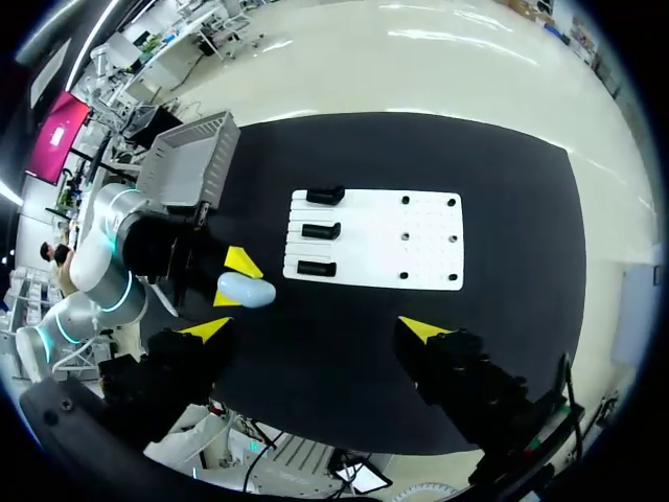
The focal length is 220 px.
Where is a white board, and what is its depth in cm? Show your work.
Location: (391, 240)
Edge pixels: (373, 286), (377, 191)
Apparent span = √((377 − 373)² + (286 − 191)²) = 95 px
Real span ≈ 15.5 cm
Depth = focal length × real span / apparent span = 220 × 15.5 / 95 = 35.9 cm
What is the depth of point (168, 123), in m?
1.437
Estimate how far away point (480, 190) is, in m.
0.307
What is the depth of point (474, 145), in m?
0.321
